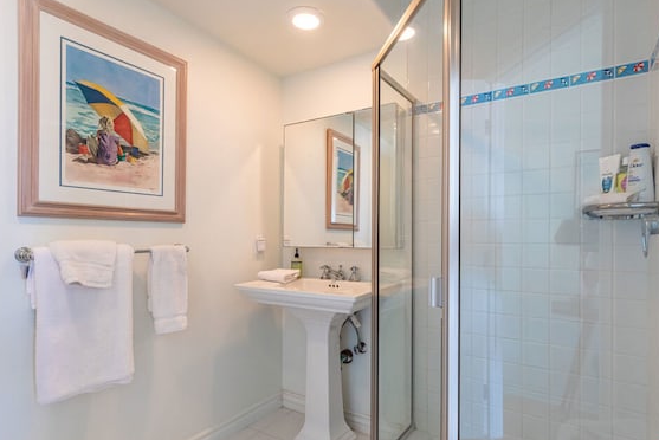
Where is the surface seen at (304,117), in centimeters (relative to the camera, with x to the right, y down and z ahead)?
(-17, -70, 236)

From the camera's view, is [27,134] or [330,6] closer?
[27,134]

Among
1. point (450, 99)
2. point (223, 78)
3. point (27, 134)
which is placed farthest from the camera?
point (223, 78)

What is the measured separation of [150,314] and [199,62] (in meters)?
1.35

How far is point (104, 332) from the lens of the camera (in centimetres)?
134

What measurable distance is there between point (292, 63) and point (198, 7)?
0.68 metres

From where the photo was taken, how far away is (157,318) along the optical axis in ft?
5.06

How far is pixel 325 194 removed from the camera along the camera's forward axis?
220 cm

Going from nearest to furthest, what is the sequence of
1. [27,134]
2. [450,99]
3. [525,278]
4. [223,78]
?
[450,99]
[27,134]
[525,278]
[223,78]

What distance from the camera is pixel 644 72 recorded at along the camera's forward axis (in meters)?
1.30

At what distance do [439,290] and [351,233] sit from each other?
102 cm

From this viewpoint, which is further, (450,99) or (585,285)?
(585,285)

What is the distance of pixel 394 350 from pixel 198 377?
107 centimetres

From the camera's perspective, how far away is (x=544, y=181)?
1479 millimetres

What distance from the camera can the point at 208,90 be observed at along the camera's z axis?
1.94 m

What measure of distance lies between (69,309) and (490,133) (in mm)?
1897

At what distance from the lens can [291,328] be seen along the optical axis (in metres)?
2.36

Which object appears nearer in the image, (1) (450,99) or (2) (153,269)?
(1) (450,99)

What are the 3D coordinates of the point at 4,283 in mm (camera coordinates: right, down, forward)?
(-1139, 223, 1202)

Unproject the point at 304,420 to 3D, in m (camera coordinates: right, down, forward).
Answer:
(-0.15, 1.25, 2.08)

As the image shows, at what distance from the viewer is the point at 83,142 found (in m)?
1.41

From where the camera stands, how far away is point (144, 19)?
165 cm

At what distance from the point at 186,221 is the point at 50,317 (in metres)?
0.72
